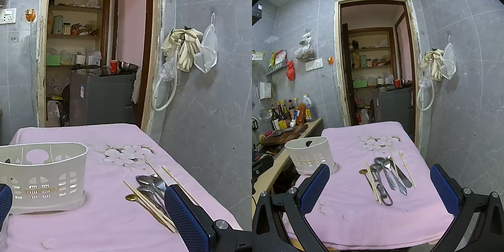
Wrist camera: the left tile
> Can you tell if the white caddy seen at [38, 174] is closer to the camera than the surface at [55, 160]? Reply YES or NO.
YES
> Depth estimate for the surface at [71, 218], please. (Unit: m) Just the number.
0.316
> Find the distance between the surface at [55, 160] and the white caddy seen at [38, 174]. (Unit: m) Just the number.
0.078
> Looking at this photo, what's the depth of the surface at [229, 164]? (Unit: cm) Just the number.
82.9
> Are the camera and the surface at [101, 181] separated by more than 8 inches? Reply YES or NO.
YES
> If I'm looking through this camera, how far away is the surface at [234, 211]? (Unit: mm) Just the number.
766
